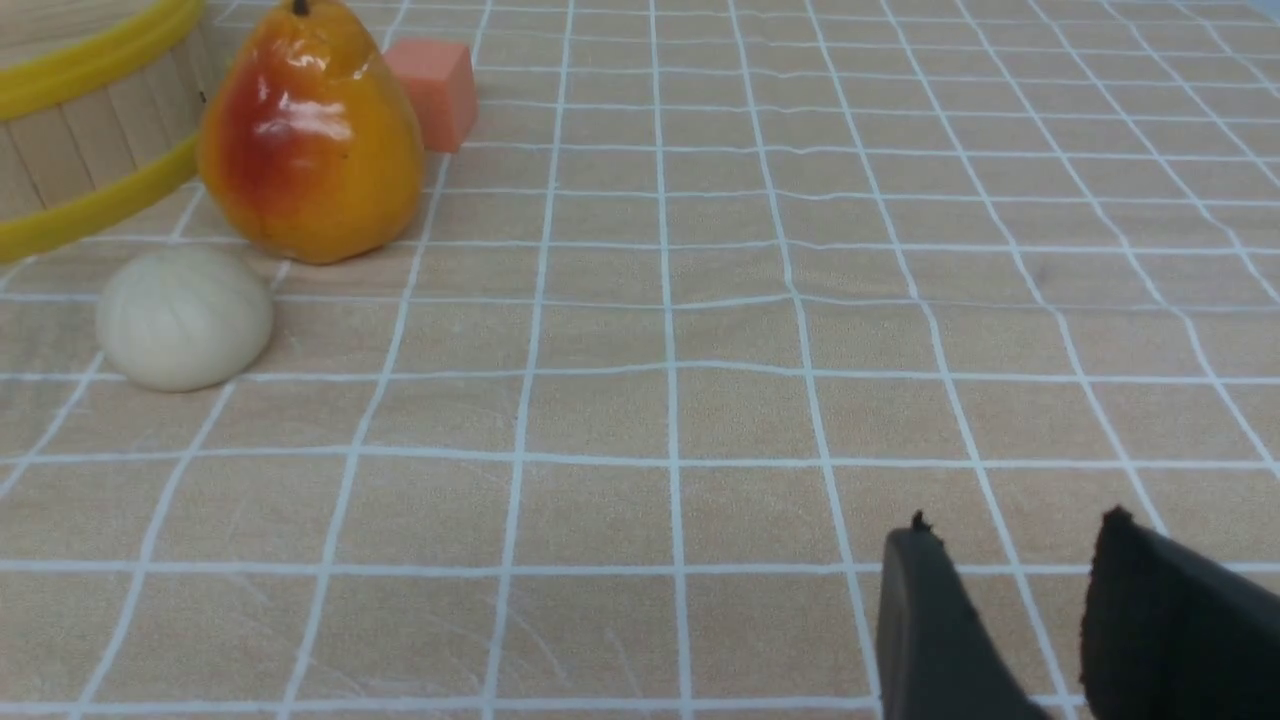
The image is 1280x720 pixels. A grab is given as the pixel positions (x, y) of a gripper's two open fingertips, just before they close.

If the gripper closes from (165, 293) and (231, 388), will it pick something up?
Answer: Yes

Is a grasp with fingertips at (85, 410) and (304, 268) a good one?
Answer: No

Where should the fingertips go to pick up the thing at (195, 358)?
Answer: [[54, 375], [326, 310]]

